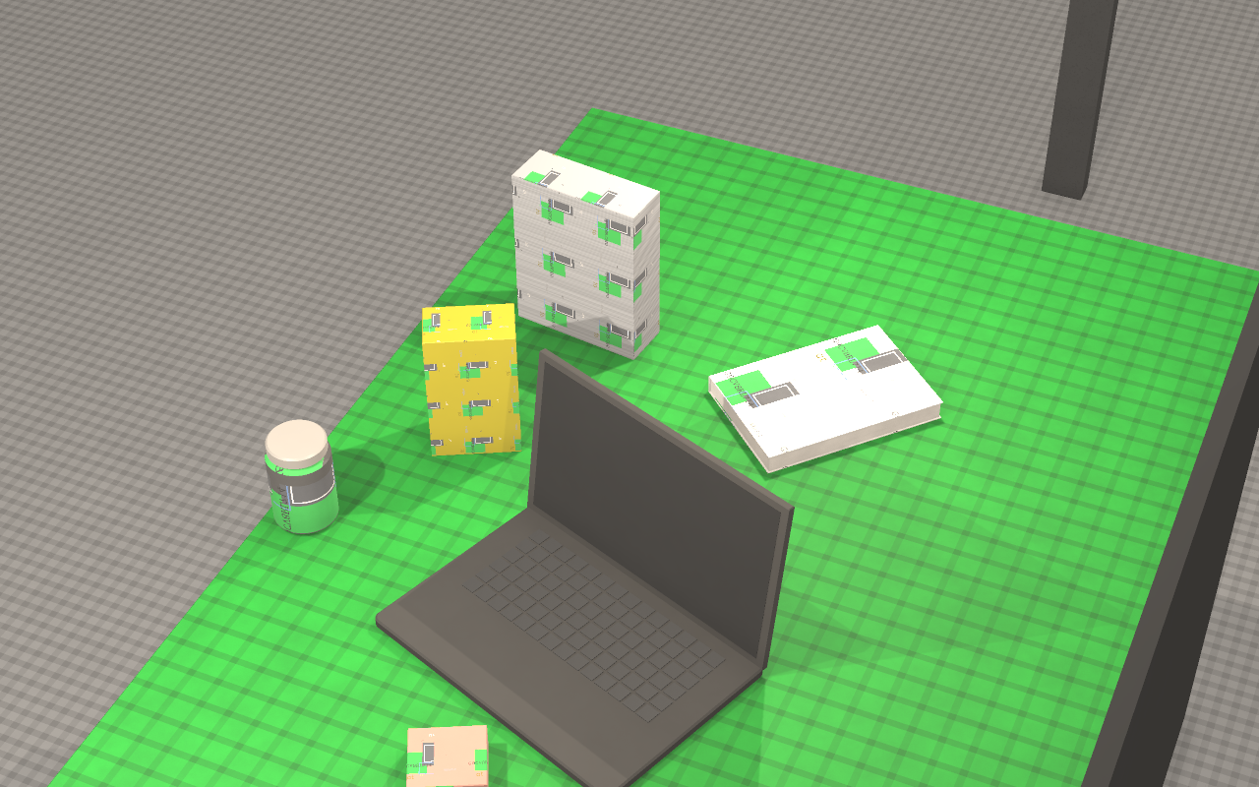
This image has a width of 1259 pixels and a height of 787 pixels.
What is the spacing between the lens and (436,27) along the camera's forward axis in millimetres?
4572

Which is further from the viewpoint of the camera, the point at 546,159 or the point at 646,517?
the point at 546,159

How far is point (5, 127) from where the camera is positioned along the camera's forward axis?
169.18 inches

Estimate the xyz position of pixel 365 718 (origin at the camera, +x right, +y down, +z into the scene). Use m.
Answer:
(-0.256, 0.315, 2.087)

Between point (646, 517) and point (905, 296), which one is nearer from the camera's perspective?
point (646, 517)

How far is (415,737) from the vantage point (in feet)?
6.671

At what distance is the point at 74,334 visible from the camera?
3811mm

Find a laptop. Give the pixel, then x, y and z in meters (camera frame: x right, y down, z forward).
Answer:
(607, 589), at (-0.023, 0.200, 2.197)

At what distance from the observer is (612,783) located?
2011mm

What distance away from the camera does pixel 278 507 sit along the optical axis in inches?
88.70

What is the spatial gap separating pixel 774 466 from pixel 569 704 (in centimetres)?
40.4

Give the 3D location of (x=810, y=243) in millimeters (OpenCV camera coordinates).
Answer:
(224, -185, 2650)

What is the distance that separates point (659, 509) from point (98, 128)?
2504 millimetres

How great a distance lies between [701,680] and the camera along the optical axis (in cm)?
210.6

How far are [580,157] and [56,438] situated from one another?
1.274 m

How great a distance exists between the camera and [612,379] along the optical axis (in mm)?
2461

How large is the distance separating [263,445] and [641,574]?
5.042 feet

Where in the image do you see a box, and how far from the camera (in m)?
(587, 253), 2.420 m

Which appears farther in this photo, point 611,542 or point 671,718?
point 611,542
